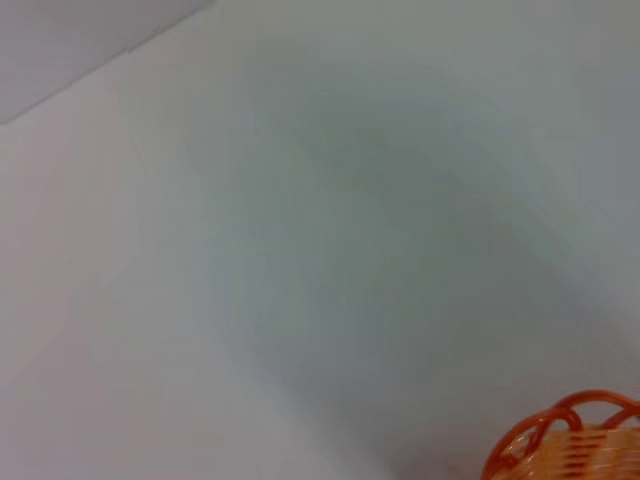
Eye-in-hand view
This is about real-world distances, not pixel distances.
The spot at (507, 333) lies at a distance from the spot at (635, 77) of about 6.4 inches.
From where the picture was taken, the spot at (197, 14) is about 13.0 inches away.
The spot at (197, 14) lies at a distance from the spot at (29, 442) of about 8.9 inches.
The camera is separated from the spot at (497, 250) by 10.6 inches.
